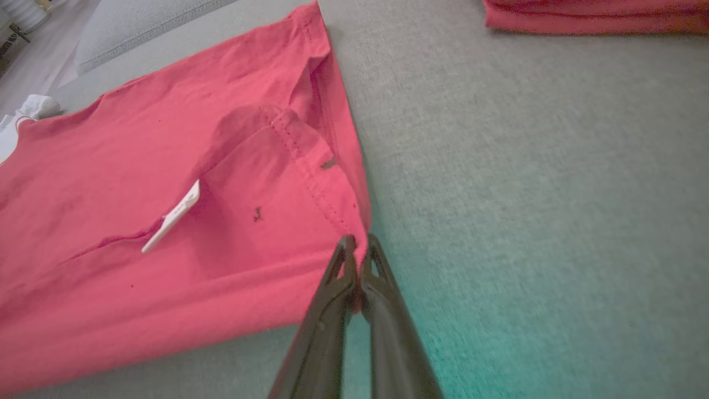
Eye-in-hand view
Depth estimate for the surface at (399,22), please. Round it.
0.19 meters.
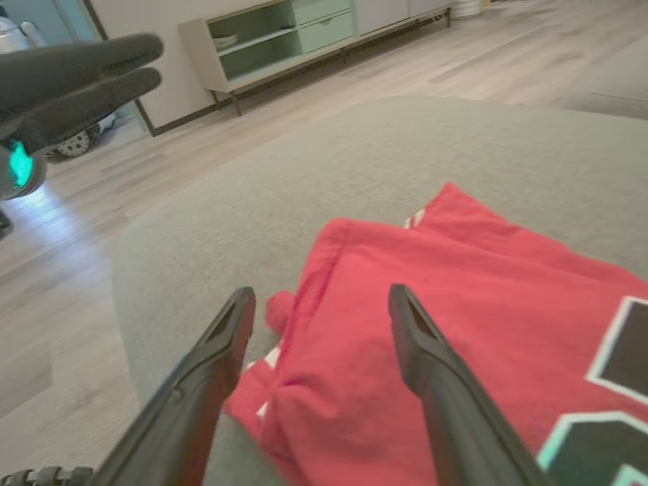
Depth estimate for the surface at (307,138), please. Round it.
0.44 meters.
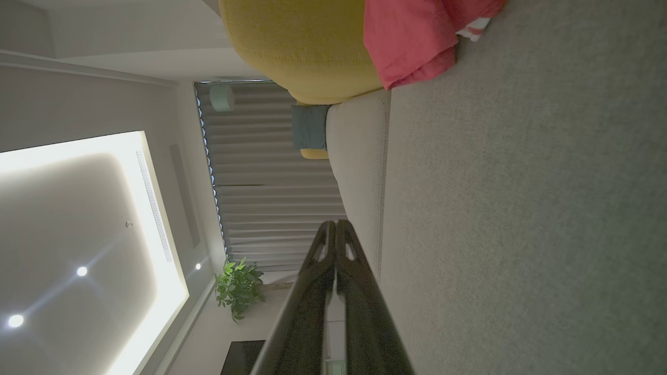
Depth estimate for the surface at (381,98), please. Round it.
0.63 meters.
